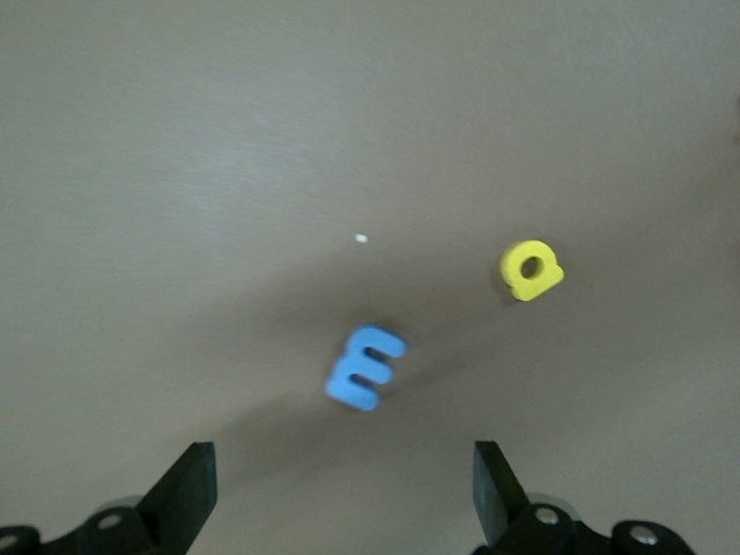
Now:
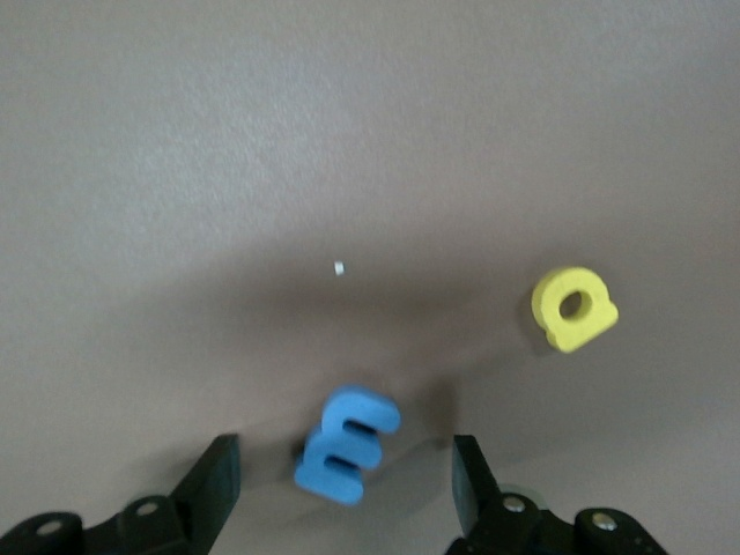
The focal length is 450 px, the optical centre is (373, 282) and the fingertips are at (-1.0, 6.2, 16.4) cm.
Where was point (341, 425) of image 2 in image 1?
[361, 351]
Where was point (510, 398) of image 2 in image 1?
[485, 335]
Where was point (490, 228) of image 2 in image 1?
[471, 211]
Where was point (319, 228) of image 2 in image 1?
[347, 210]
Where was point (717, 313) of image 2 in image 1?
[637, 274]
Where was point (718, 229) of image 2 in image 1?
[638, 213]
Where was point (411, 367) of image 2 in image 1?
[412, 310]
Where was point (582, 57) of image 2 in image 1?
[538, 88]
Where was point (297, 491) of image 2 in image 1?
[327, 400]
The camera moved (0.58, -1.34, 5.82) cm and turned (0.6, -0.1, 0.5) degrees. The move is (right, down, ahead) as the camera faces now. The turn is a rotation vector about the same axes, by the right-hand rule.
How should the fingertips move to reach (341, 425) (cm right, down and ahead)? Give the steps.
Match in image 1: (361, 351)
Lens distortion: small
Corrected for the turn = (361, 351) rotated by (-0.6, 0.1, -0.5) degrees = (362, 356)
Disparity in y = 356 - 425 = -69 px
Pixels from centre = 356 - 282 = 74 px
Depth = (focal length * move down - pixels from centre * move ahead) / disparity = (450 * (-1.34) - 74 * 5.82) / (-69) = (-603 - 430.68) / (-69) = -1033.68 / (-69) = 15.0 cm
Right of the camera = (x - centre x) * depth / focal length = (341 - 373) * 15.0 / 450 = -1.1 cm
Down from the camera = (y - centre y) * depth / focal length = (425 - 282) * 15.0 / 450 = 4.8 cm
Offset = (right, down, depth) - fingertips = (-1.1, 4.8, 15.0) - (-1.0, 6.2, 16.4) = (-0.1, -1.4, -1.4) cm
Is that point where the fingertips would close? maybe
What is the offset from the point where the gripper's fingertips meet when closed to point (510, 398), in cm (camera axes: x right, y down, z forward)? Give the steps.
Match in image 1: (485, 335)
Lens distortion: small
Corrected for the turn = (485, 335) rotated by (-0.6, 0.1, -0.5) degrees = (486, 339)
Disparity in y = 339 - 398 = -59 px
Pixels from centre = 339 - 282 = 57 px
Depth = (focal length * move down - pixels from centre * move ahead) / disparity = (450 * (-1.34) - 57 * 5.82) / (-59) = (-603 - 331.74) / (-59) = -934.74 / (-59) = 15.8 cm
Right of the camera = (x - centre x) * depth / focal length = (510 - 373) * 15.8 / 450 = 4.8 cm
Down from the camera = (y - centre y) * depth / focal length = (398 - 282) * 15.8 / 450 = 4.1 cm
Offset = (right, down, depth) - fingertips = (4.8, 4.1, 15.8) - (-1.0, 6.2, 16.4) = (5.8, -2.1, -0.6) cm
Is that point where the fingertips would close? no
